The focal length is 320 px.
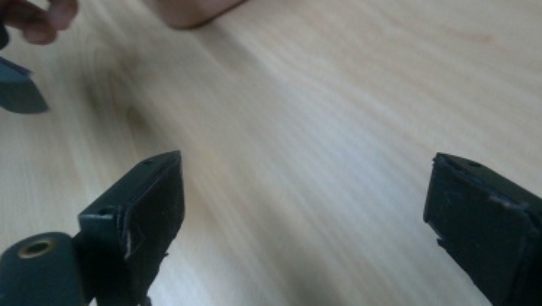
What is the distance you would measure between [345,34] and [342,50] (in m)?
0.018

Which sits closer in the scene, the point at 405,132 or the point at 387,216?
the point at 387,216

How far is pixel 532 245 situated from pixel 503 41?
0.204 m

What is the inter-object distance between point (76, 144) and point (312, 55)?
0.173 metres

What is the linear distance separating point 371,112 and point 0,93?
0.175 m

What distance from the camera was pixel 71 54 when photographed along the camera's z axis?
0.268 m

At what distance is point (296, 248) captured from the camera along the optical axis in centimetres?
15.3

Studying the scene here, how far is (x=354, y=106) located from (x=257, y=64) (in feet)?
0.259

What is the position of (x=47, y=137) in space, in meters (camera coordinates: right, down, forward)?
(-0.155, -0.011, 0.218)

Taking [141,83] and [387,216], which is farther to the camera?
[141,83]

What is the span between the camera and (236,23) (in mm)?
261

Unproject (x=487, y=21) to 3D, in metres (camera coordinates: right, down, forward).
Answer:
(0.154, -0.094, 0.221)

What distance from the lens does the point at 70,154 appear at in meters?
0.206

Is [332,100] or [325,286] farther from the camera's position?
[332,100]

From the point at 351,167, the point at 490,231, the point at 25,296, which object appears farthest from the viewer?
the point at 351,167

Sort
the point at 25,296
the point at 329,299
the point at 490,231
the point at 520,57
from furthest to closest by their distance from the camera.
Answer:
the point at 520,57
the point at 329,299
the point at 490,231
the point at 25,296

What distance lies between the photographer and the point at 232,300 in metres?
0.143

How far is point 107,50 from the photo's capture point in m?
0.264

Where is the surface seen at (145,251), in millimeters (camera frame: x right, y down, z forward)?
(-29, 23, 72)

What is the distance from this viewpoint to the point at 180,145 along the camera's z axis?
19.8 centimetres

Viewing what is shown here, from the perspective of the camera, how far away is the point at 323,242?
0.500ft

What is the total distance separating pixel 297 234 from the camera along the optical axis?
0.157 metres

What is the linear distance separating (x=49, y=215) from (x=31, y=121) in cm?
8.8
